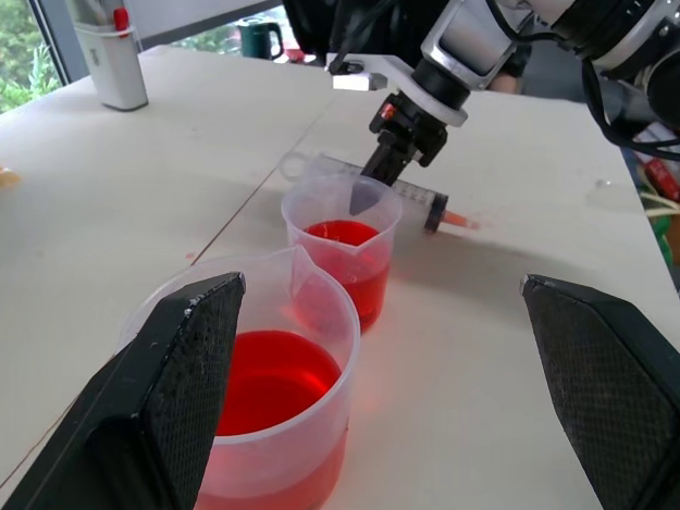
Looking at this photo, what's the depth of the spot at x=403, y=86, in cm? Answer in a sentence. The depth of the spot at x=403, y=86 is 32.0 centimeters.
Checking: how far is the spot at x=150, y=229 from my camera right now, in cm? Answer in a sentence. Seen from the camera, the spot at x=150, y=229 lies at a depth of 39.2 centimeters.
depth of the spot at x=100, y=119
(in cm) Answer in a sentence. The z-distance from the camera to the spot at x=100, y=119 is 56.5 centimeters.
